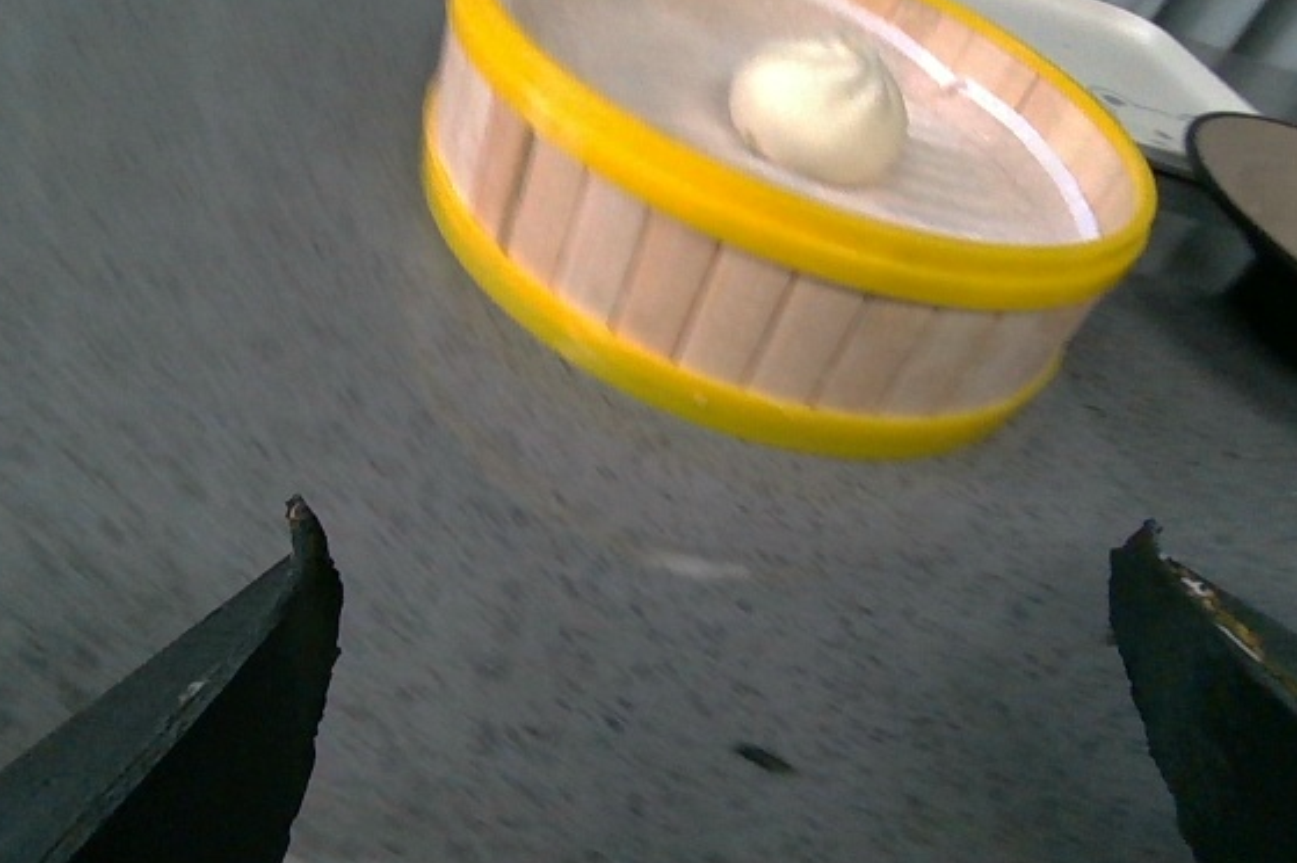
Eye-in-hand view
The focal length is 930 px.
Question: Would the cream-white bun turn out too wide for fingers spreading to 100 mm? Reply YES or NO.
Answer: NO

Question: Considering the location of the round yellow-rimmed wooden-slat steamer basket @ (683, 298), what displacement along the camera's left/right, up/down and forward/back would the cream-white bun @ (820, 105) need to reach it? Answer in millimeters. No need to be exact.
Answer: left 44 mm, down 63 mm, back 60 mm

